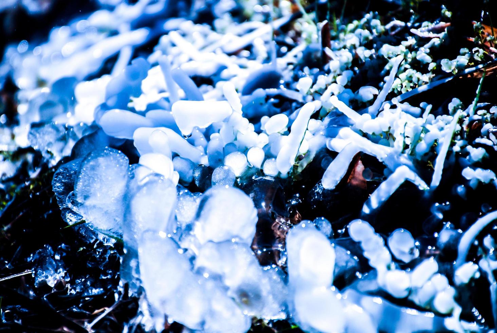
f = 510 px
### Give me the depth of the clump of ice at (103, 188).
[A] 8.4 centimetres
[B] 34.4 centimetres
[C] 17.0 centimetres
C

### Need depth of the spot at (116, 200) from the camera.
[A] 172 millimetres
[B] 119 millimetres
A

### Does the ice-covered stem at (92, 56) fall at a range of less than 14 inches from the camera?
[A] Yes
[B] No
A

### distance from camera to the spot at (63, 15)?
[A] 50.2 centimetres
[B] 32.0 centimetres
B

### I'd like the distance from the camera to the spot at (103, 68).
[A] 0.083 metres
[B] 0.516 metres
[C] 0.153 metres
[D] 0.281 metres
D

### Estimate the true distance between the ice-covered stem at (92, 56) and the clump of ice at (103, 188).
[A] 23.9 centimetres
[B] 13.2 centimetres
B

